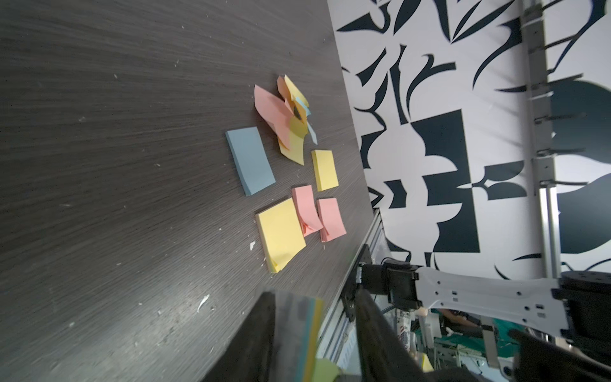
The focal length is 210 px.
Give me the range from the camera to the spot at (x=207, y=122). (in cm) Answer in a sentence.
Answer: The estimated depth of the spot at (x=207, y=122) from the camera is 23.2 cm.
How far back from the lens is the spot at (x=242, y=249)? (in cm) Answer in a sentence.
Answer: The spot at (x=242, y=249) lies at roughly 25.0 cm from the camera.
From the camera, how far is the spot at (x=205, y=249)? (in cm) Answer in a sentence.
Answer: The z-distance from the camera to the spot at (x=205, y=249) is 21.1 cm.
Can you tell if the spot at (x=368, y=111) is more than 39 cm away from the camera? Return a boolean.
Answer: True
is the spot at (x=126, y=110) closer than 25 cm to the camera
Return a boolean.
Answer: True
